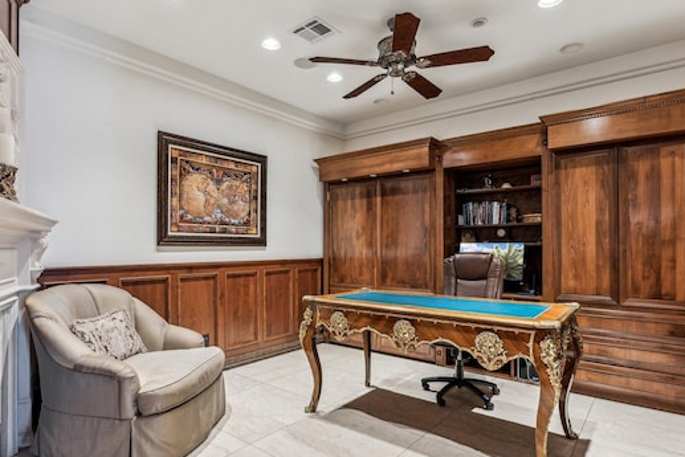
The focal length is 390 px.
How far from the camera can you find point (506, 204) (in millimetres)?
4300

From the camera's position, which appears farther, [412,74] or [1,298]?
[412,74]

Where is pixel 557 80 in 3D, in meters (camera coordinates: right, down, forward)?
(2.18, -1.51, 4.10)

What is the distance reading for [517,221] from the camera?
13.8 feet

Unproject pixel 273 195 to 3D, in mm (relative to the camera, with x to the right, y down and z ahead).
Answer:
(-842, -395, 4666)

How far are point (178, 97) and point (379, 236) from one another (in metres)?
2.71

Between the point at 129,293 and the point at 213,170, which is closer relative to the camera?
the point at 129,293

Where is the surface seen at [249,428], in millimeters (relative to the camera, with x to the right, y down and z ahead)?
(-643, 1383, 2596)

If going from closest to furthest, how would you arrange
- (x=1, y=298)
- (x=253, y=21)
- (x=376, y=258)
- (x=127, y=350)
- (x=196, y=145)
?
(x=1, y=298) < (x=127, y=350) < (x=253, y=21) < (x=196, y=145) < (x=376, y=258)

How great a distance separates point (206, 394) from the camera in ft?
8.07

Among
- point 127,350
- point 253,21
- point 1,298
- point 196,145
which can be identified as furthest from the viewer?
point 196,145

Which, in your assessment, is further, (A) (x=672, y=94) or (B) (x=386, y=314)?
(A) (x=672, y=94)

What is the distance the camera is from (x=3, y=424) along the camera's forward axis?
212 centimetres

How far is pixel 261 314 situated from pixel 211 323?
66 cm

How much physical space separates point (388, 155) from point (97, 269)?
3195 millimetres

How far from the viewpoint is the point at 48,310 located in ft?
7.45

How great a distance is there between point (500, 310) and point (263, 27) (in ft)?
9.06

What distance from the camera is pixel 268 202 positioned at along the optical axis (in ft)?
15.0

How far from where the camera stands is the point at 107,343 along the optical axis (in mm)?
2454

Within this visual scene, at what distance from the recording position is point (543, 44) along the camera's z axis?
139 inches

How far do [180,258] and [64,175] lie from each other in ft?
3.92

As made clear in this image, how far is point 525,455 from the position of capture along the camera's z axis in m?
2.33

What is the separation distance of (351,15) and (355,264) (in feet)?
9.55
